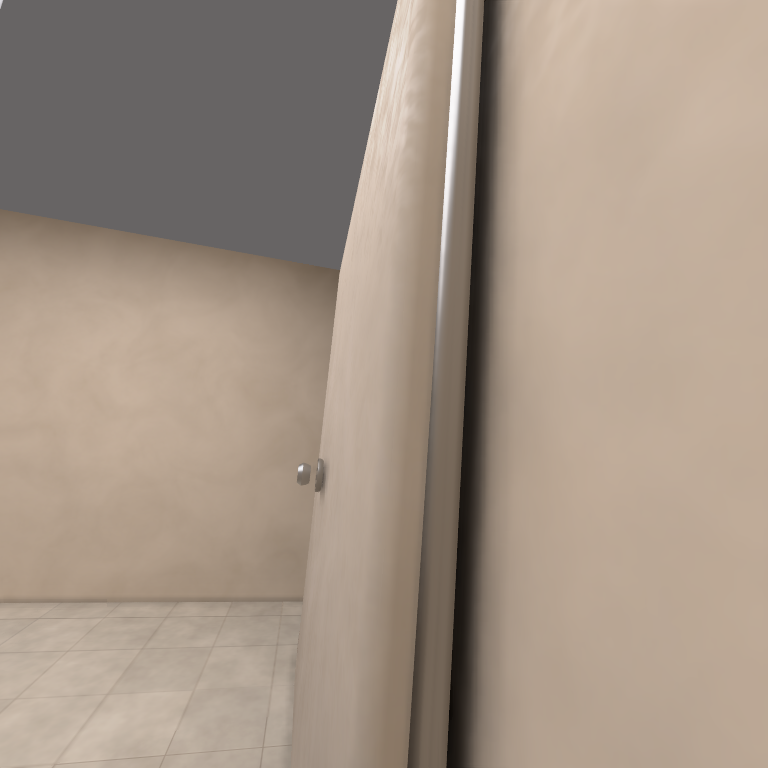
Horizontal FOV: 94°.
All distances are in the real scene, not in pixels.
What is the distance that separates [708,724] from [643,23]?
0.285 metres

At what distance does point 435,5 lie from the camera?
32.7 cm

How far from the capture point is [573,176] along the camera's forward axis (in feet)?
0.678

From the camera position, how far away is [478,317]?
0.308 m

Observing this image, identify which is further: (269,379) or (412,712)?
(269,379)

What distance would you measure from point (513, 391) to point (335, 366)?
0.682 meters

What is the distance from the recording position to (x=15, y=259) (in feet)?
7.161

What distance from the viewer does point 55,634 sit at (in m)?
1.707

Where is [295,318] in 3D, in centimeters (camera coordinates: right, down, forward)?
(-62.0, -45.9, 250.0)

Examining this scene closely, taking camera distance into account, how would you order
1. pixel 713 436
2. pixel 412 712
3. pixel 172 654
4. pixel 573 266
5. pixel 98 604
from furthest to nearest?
pixel 98 604
pixel 172 654
pixel 412 712
pixel 573 266
pixel 713 436

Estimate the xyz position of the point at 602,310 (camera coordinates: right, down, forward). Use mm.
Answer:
(106, -36, 174)

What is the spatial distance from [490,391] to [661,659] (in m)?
0.173

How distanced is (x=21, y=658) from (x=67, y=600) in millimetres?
540

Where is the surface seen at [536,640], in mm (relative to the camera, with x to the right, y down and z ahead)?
(82, 138, 192)

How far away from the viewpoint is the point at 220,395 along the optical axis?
2.326m

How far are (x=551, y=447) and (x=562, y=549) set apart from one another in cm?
5.2

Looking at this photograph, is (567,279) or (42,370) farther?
(42,370)

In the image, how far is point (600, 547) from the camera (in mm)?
159

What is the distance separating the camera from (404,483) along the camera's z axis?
25.9 cm

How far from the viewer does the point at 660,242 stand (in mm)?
148

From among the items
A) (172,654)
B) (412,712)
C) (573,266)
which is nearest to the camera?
(573,266)

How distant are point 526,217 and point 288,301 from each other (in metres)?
2.427

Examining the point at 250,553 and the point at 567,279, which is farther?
the point at 250,553
